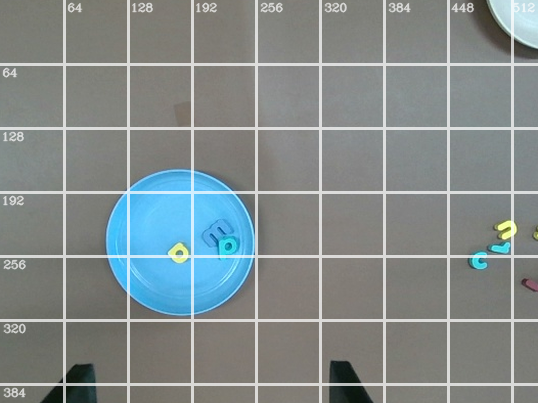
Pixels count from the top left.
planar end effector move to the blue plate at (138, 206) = Left: 126 mm / up: 49 mm.
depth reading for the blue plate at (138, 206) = 535 mm.
